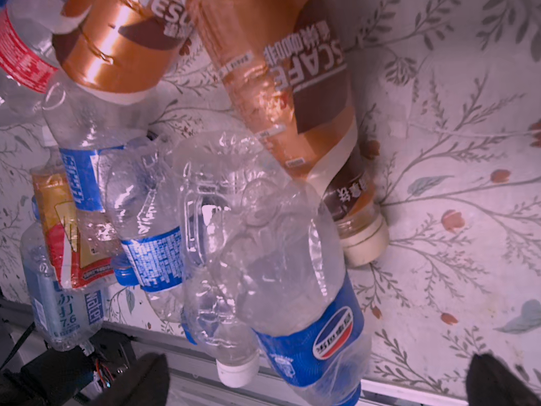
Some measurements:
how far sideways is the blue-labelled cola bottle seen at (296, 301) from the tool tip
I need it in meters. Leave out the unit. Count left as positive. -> +0.008
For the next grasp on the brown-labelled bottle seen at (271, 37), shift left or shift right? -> left
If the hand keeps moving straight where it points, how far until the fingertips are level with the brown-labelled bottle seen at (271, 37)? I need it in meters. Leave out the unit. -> 0.087
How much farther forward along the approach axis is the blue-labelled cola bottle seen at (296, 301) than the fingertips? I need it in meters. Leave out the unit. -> 0.044
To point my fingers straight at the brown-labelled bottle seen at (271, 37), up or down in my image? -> up
